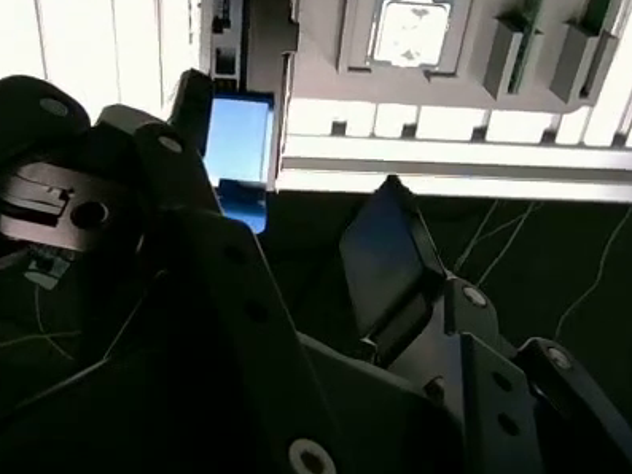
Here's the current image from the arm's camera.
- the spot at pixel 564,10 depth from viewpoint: 0.321 meters
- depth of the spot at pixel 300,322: 1.521 meters
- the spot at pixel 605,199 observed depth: 0.397 meters
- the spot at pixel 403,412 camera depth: 0.090 meters
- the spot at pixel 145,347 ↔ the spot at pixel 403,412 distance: 0.037 meters
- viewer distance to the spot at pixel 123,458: 0.065 meters
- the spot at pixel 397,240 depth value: 0.141 meters
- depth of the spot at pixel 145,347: 0.079 meters
